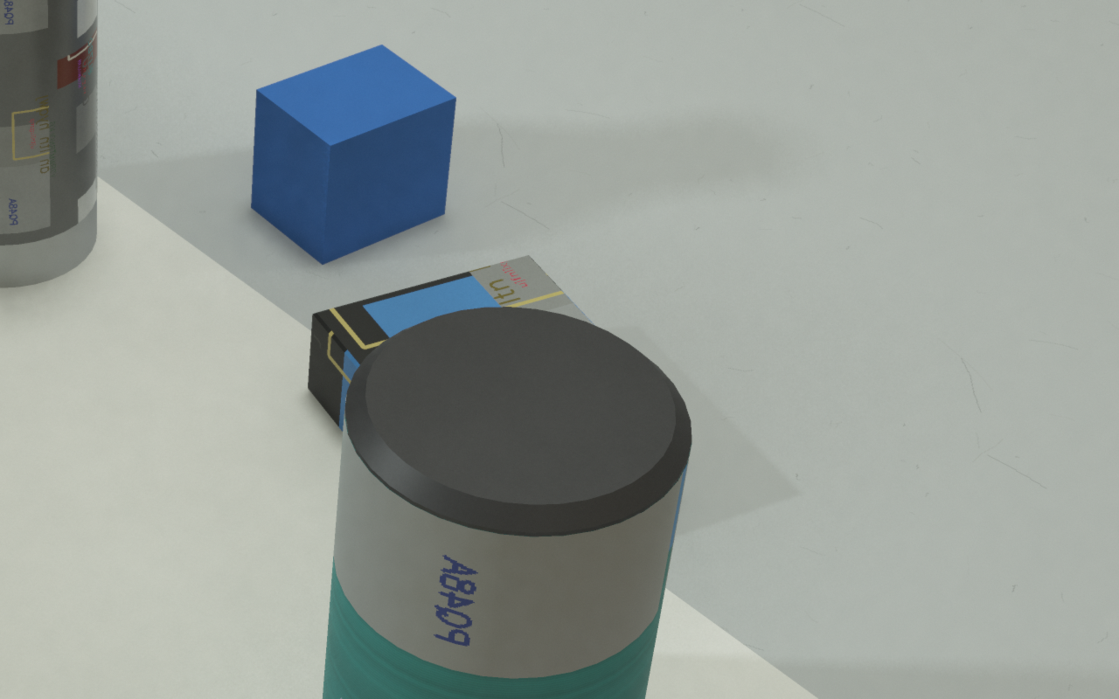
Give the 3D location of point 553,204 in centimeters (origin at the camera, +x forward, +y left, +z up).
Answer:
(81.0, 0.2, 4.5)

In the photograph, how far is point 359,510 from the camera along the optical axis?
21.57 inches

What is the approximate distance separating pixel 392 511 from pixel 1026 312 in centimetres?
31.3

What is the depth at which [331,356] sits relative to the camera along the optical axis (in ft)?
2.31

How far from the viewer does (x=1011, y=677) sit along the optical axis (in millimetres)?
665

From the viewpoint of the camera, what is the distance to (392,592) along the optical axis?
0.55 m

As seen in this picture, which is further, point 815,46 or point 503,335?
point 815,46

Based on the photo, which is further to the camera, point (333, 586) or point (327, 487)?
point (327, 487)

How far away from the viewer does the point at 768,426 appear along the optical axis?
0.73 m

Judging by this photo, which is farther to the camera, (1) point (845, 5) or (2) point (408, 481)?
(1) point (845, 5)

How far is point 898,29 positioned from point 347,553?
0.42 metres

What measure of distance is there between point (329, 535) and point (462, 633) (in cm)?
13.8

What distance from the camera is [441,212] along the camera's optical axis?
0.80 m

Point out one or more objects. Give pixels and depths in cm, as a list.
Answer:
- block (351, 153): 75.4 cm

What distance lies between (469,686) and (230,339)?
21.0 cm

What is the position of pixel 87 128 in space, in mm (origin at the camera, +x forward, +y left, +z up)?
(733, 132, 62)

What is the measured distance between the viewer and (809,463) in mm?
724

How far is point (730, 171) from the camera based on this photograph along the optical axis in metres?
0.83
